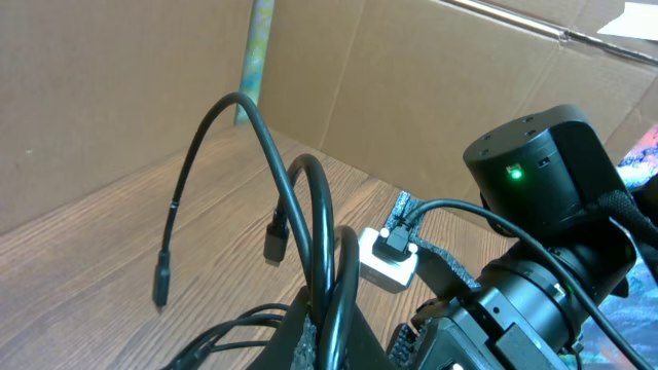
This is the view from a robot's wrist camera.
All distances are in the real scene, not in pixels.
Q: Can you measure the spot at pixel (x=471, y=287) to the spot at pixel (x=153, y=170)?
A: 640 millimetres
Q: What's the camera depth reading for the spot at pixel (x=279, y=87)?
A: 878 millimetres
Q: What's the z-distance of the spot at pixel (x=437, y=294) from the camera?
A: 217 millimetres
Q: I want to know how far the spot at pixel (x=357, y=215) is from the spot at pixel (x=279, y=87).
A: 405 millimetres
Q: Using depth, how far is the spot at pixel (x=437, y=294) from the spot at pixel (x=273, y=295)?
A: 341 millimetres
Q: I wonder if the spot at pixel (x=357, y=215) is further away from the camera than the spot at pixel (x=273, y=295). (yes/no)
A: Yes
